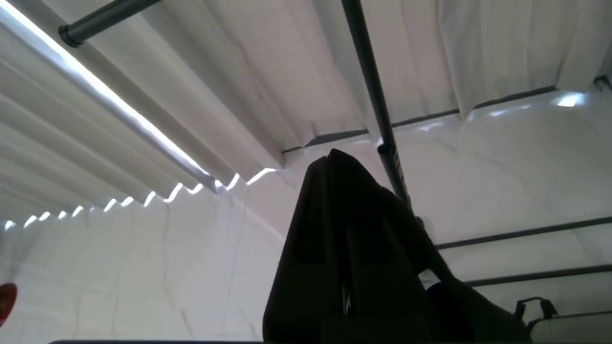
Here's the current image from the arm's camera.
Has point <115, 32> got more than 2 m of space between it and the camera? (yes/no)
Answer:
no
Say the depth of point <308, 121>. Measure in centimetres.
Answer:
About 157.1 cm.
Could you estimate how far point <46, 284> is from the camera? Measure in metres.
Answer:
1.880 m from the camera.
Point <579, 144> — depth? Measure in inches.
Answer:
It's about 44.8 in away.
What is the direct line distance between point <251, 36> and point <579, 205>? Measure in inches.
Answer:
Approximately 49.6 in.
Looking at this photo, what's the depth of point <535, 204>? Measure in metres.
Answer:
1.090 m.
